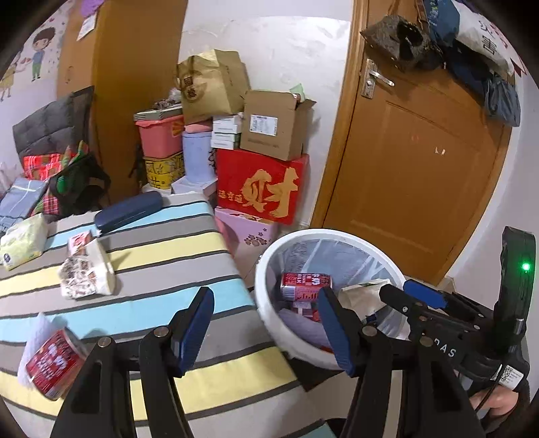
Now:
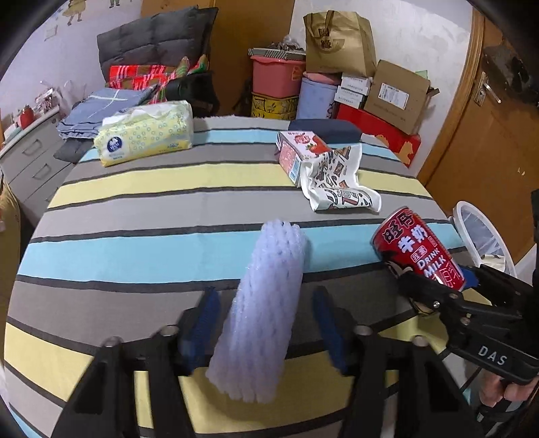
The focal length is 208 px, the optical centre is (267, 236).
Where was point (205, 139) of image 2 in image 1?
[50, 245]
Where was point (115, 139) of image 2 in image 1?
[6, 254]
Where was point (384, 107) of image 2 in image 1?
[257, 140]
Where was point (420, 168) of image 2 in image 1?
[319, 188]
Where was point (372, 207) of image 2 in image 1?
[101, 292]
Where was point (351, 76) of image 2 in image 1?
[220, 118]
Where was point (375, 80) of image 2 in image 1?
[245, 114]
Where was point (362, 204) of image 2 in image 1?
[89, 292]
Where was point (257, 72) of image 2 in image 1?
[143, 136]
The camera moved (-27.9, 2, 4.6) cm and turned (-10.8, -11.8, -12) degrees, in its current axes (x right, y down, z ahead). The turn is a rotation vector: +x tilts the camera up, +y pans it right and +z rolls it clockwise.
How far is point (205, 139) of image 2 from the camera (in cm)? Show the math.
Match in image 1: (50, 245)
Lens distortion: too large to triangulate
Depth by eye ≈ 26.8 cm
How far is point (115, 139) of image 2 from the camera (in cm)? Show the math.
Match in image 1: (6, 254)
Lens distortion: too large to triangulate
Depth by eye ≈ 18.9 cm
